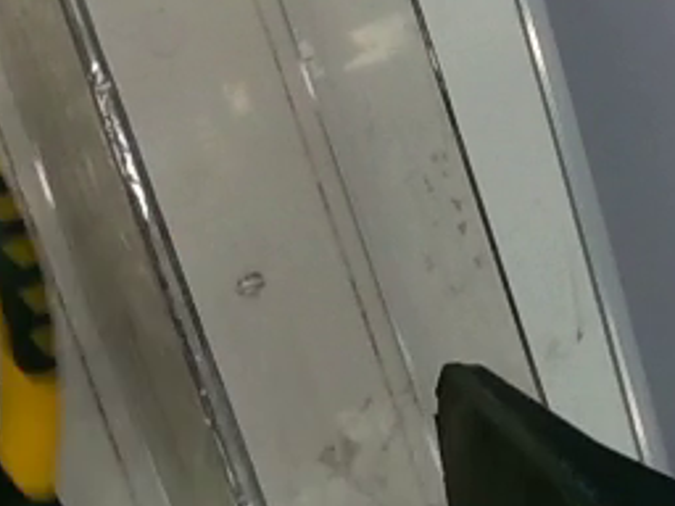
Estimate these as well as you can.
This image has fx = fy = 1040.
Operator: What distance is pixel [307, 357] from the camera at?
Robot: 29.2 cm
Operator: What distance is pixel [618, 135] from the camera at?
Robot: 39.3 cm
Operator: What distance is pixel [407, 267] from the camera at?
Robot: 30.8 cm
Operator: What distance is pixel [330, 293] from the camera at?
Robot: 29.5 cm
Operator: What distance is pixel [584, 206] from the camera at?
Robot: 35.6 cm
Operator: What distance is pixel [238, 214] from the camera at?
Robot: 28.2 cm
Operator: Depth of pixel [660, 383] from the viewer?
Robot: 41.5 cm
